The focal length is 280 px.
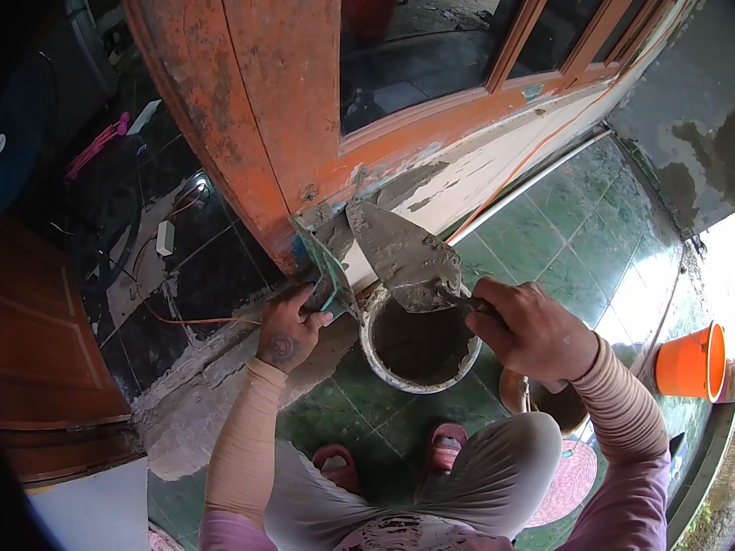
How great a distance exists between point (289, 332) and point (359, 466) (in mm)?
531

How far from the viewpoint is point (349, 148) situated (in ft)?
0.796

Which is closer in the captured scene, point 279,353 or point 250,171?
point 250,171

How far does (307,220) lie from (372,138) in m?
0.114

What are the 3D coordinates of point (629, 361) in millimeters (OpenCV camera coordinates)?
(1018, 354, 708)

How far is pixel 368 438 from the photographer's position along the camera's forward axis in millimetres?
657

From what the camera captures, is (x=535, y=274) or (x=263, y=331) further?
(x=535, y=274)

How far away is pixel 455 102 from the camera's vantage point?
272mm

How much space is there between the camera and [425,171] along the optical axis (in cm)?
35.8

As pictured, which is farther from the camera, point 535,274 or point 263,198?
point 535,274

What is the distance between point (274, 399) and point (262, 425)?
4.0 centimetres

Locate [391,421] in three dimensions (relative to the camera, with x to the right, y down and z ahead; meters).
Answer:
(0.057, 0.388, 0.675)

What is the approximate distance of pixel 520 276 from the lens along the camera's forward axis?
80.3 centimetres

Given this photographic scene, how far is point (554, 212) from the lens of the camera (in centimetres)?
89.0

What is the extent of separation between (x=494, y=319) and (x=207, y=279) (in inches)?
31.73

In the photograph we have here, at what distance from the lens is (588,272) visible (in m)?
0.816

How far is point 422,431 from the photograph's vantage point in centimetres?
66.4

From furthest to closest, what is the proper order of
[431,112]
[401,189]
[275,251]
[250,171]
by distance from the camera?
[401,189] > [275,251] > [431,112] > [250,171]

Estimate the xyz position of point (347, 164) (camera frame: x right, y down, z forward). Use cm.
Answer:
(-2.1, -10.8, 26.1)

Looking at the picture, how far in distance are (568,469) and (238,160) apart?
1.137m

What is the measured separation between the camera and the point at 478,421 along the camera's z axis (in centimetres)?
67.2

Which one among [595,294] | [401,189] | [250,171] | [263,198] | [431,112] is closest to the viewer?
[250,171]

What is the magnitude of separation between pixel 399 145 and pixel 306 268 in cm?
23.1
